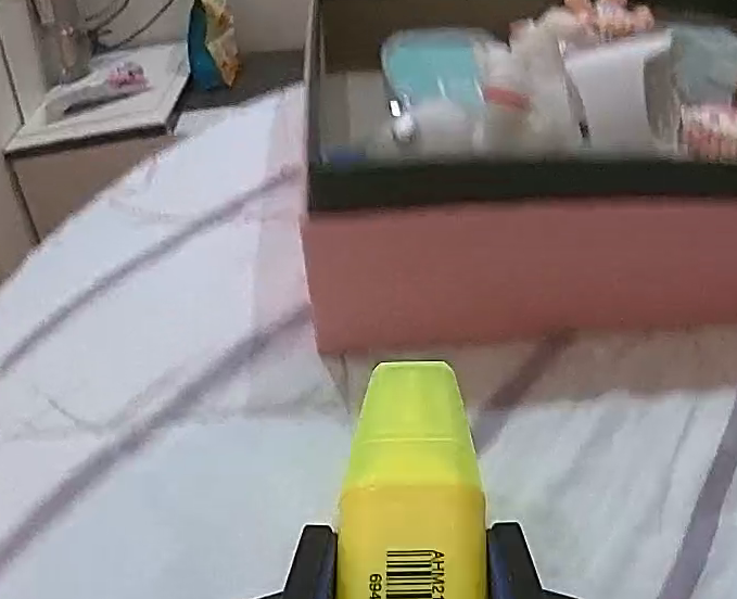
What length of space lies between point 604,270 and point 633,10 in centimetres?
24.4

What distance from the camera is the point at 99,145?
99.8 centimetres

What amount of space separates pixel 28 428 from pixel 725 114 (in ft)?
0.914

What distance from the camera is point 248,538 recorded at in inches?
5.48

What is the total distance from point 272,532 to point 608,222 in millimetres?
114

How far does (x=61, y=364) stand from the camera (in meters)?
0.184

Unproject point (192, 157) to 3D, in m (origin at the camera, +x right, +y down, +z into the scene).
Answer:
(-0.076, -0.062, 0.279)

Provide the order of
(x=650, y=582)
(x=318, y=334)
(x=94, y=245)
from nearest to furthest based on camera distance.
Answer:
(x=650, y=582) → (x=318, y=334) → (x=94, y=245)

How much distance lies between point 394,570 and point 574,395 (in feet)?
0.295

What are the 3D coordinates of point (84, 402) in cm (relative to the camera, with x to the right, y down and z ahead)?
(-7.9, 2.7, 17.1)

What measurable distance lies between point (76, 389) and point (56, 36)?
3.863 ft

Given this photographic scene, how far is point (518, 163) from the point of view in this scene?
0.158 m

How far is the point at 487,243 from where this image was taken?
17.0cm

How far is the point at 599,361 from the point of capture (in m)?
0.179

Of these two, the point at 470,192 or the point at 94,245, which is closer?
the point at 470,192

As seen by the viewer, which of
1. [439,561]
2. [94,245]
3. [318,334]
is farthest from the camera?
[94,245]

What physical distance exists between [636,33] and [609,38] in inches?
0.89

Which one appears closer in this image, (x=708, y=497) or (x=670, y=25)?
(x=708, y=497)

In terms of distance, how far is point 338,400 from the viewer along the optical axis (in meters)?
0.171

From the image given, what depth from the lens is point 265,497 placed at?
0.148 m

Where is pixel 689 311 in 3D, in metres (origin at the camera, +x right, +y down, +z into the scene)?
(0.098, 0.002, 0.189)

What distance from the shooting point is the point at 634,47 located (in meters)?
0.224
